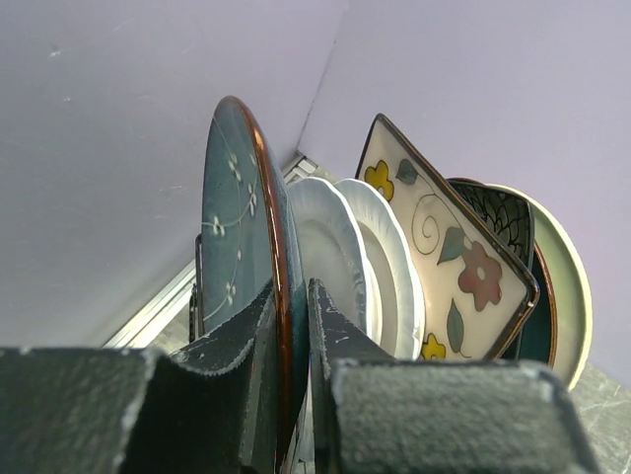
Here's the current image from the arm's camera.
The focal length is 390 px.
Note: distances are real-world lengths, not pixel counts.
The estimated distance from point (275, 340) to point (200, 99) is 12.8 inches.
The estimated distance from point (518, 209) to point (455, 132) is 14.8 inches.
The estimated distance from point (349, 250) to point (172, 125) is 9.0 inches.
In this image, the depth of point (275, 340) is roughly 4.6 inches.
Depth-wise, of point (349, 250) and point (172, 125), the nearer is point (349, 250).
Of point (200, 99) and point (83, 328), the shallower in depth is point (200, 99).
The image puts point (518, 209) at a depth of 9.4 inches.
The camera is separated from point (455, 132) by 22.8 inches.
